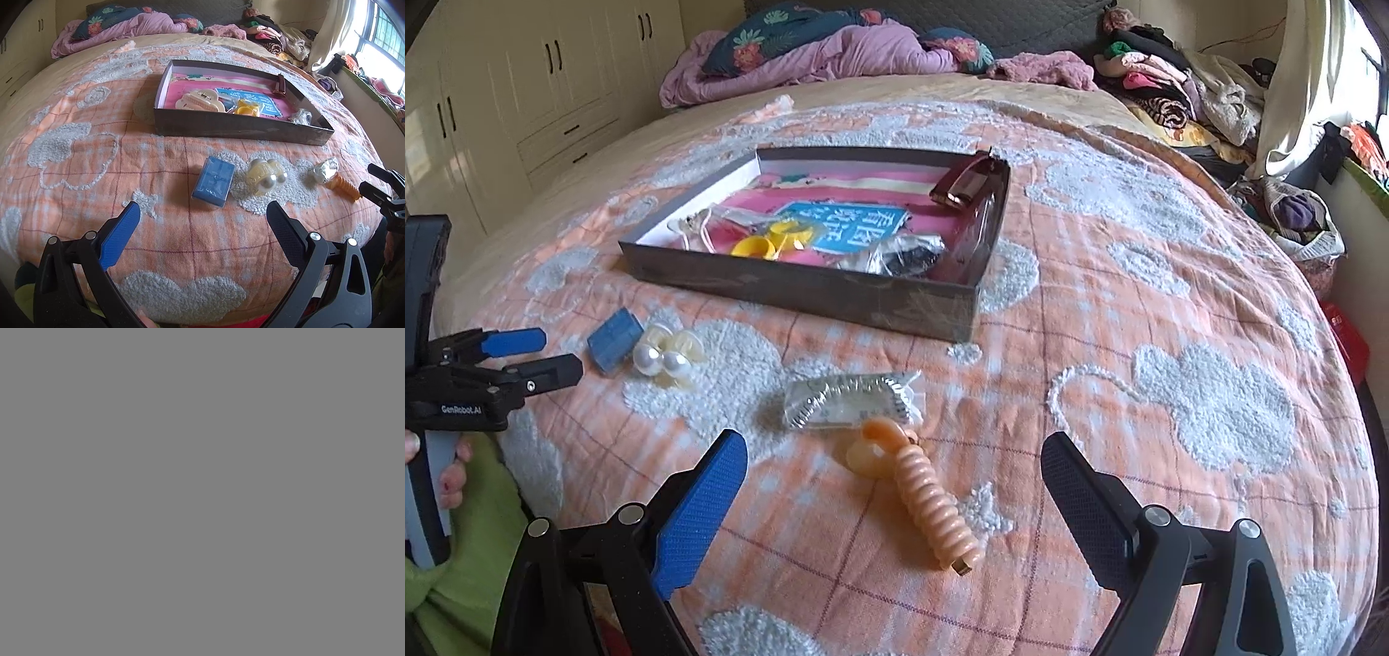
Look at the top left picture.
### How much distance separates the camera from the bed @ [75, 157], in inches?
Approx. 6.0 inches

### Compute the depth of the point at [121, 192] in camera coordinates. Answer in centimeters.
Approx. 14.2 centimeters

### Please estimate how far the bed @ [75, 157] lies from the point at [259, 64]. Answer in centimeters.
Approx. 70.0 centimeters

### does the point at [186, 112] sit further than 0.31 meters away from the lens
No

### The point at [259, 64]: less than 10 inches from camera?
No

